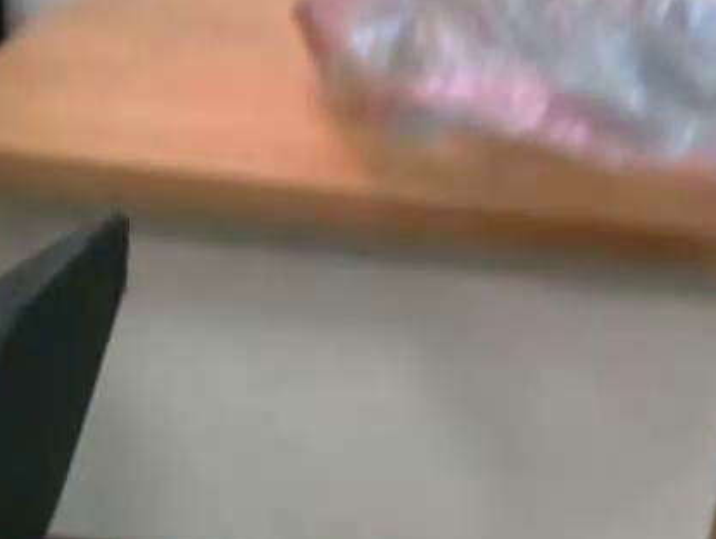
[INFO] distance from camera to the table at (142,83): 41.8 centimetres
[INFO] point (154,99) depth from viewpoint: 40.3 centimetres
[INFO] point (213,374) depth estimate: 39.1 centimetres
